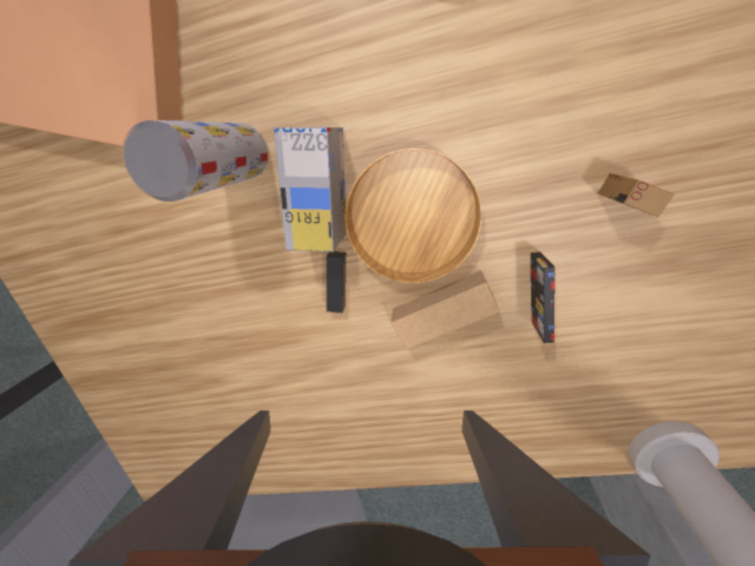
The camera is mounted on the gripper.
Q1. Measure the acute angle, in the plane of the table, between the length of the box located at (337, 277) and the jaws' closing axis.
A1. 88 degrees

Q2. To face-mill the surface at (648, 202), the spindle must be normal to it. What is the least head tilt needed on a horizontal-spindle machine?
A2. 90 degrees

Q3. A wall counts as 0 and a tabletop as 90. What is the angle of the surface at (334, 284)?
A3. 90 degrees

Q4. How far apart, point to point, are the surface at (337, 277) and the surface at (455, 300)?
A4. 0.126 metres

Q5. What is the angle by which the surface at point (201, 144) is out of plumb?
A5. 0 degrees

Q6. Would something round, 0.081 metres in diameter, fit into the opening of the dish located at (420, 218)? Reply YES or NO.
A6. YES

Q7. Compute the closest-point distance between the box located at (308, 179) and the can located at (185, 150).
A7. 0.031 metres

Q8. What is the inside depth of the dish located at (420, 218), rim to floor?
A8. 0.023 metres

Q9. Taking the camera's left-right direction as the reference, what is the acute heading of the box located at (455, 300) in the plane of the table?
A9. 29 degrees

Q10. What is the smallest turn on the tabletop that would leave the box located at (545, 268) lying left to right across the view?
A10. 80 degrees

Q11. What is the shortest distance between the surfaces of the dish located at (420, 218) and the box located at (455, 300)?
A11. 0.021 metres

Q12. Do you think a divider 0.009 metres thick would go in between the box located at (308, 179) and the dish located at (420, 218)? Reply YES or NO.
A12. NO

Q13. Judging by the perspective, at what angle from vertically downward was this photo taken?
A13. 24 degrees

